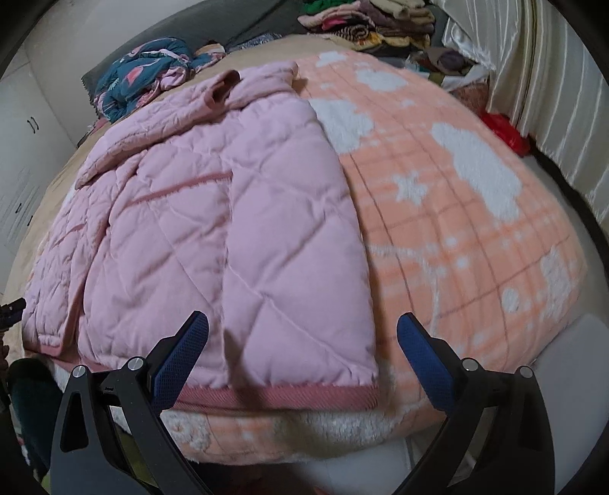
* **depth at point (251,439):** 10.8 centimeters
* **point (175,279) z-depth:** 14.2 centimeters
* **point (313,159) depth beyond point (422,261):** 2.8 centimeters
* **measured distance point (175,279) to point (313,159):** 13.9 centimeters
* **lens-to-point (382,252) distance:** 16.1 centimeters
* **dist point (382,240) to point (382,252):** 1.0 centimeters
